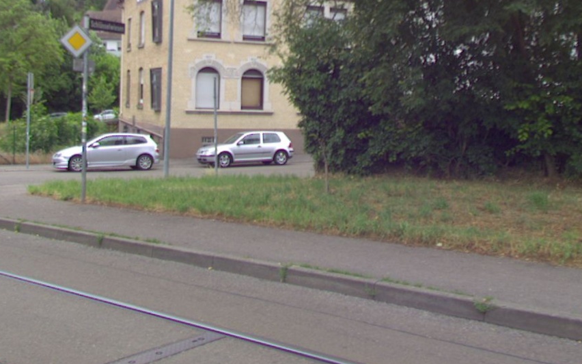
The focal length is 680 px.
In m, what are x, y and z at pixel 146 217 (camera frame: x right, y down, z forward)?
(-2.19, 0.52, 10.30)

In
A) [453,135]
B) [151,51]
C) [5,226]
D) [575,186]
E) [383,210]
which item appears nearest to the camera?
[383,210]

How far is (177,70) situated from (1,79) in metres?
44.7

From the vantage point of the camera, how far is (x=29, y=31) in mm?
65954

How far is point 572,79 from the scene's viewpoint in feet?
35.8

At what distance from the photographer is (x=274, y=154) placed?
2847 cm

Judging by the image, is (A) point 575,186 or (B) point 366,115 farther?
(B) point 366,115

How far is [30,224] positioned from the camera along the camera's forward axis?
9953mm

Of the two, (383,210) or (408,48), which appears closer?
(383,210)

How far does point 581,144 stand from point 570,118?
48 cm

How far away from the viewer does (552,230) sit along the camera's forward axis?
307 inches

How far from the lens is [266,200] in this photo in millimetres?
10315

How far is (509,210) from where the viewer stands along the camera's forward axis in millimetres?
8483

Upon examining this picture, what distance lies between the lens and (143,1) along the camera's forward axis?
34.8m

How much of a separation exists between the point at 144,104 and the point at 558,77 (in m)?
26.6

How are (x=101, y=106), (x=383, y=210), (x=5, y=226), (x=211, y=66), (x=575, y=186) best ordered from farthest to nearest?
1. (x=101, y=106)
2. (x=211, y=66)
3. (x=575, y=186)
4. (x=5, y=226)
5. (x=383, y=210)

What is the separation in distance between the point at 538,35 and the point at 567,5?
2.34ft

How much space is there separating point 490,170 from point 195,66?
2054 cm

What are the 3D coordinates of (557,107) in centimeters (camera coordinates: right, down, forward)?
(424, -117, 1099)

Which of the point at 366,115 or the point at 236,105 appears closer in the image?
the point at 366,115

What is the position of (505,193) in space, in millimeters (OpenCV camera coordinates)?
(3098, 149, 10050)

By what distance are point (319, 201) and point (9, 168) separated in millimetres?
21131

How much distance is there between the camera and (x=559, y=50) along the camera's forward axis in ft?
36.3
